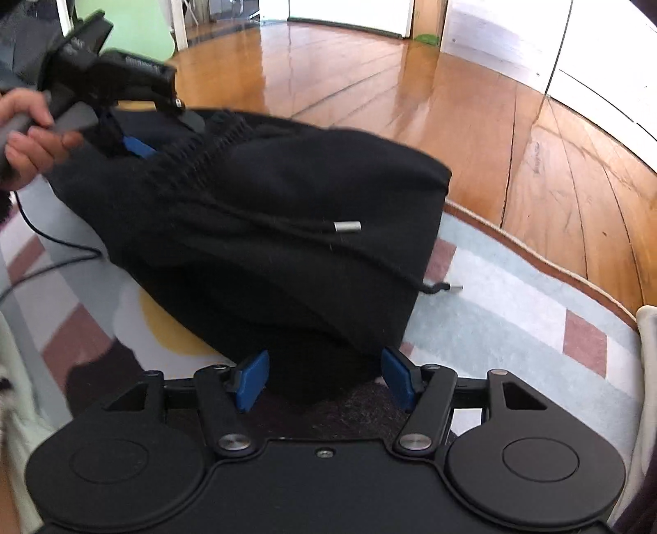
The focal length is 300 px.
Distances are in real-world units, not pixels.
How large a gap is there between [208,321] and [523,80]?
4.612ft

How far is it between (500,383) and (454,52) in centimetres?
141.5

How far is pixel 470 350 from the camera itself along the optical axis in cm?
24.3

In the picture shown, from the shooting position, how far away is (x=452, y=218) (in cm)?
32.8

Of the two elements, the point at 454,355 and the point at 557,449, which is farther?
the point at 454,355

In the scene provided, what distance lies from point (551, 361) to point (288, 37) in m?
1.345

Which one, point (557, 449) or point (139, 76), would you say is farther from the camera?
point (139, 76)

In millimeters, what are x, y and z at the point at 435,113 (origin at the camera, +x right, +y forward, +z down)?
(227, 512, -354)

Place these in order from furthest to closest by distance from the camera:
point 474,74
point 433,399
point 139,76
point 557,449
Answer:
point 474,74
point 139,76
point 433,399
point 557,449

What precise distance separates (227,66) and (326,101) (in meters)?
0.447

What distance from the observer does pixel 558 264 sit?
0.305 metres

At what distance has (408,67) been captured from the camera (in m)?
0.708

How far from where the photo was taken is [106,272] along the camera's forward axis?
27.7 cm

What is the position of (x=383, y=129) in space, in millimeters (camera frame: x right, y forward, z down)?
(100, 451, -264)

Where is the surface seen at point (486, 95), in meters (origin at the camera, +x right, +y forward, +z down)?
(0.453, 0.631, -0.534)

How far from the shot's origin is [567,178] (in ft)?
1.418

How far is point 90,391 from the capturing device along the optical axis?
20.8cm

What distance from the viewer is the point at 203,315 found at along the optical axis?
220mm

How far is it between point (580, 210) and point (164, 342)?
0.632m

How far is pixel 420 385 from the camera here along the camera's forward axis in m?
0.093

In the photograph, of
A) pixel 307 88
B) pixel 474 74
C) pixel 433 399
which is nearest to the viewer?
pixel 433 399

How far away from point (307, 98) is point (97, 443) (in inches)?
24.51

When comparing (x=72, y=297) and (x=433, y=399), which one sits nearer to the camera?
(x=433, y=399)
